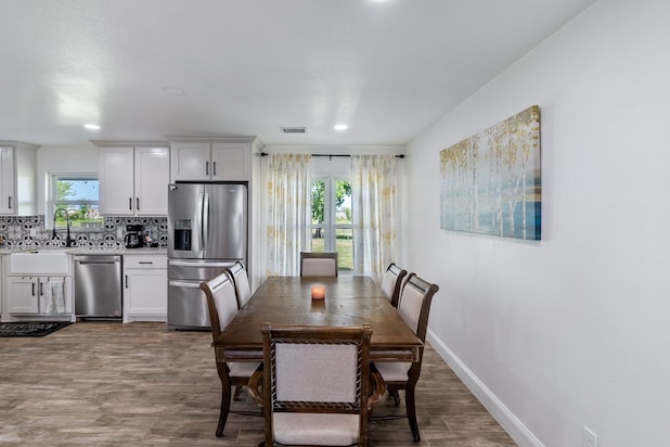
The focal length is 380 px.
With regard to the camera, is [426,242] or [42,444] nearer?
[42,444]

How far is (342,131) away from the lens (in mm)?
4351

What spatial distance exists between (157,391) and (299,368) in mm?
2059

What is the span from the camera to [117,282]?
15.9 feet

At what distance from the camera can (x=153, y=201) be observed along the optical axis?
4988 millimetres

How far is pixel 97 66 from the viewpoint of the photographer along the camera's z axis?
2.47m

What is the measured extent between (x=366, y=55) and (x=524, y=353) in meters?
2.04

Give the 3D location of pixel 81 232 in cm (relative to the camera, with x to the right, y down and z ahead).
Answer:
(-361, 13, 540)

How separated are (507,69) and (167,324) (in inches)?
176

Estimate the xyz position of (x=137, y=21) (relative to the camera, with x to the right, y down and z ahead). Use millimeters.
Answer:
(-984, -1006, 1889)

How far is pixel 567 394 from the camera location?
6.18ft

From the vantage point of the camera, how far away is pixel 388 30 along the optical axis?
1.97 m

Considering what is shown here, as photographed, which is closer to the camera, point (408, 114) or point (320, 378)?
point (320, 378)

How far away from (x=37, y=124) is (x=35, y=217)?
6.45 ft

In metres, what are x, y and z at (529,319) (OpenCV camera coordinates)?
(1.16, 0.57, 2.21)

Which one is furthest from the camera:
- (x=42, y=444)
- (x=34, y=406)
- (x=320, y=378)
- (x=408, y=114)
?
(x=408, y=114)

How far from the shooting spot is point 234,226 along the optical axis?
4518 mm

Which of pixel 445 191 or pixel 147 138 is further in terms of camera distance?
pixel 147 138

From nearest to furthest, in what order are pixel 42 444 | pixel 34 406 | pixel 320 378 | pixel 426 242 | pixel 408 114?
1. pixel 320 378
2. pixel 42 444
3. pixel 34 406
4. pixel 408 114
5. pixel 426 242

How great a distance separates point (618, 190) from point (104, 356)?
4.33m

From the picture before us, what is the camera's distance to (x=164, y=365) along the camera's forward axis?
352cm

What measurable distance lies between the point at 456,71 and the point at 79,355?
4273mm

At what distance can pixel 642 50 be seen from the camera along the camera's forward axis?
1.46 metres
